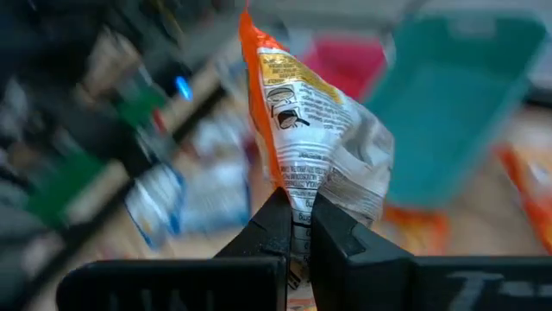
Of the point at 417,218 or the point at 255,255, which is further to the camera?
the point at 417,218

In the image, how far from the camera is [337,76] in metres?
0.475

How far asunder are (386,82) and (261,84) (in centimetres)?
30.9

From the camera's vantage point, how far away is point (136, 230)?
0.523 m

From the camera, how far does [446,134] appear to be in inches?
12.76

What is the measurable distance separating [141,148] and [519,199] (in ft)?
2.005

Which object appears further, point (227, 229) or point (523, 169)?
point (227, 229)

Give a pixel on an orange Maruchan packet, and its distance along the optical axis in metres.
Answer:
(315, 139), 0.096 metres

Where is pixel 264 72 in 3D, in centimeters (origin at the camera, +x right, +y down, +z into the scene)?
(-0.4, -3.0, 10.2)

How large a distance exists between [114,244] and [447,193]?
554 mm

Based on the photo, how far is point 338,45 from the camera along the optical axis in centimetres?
42.3

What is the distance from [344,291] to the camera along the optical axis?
0.061m

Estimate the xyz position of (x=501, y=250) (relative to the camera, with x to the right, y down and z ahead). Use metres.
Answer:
(0.195, 0.082, 0.241)

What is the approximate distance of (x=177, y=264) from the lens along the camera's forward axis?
3.7 cm

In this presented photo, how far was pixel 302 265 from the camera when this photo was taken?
91 mm

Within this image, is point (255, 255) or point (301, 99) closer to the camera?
point (255, 255)

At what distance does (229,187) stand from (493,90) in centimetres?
35.3

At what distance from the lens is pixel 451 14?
30.5 centimetres
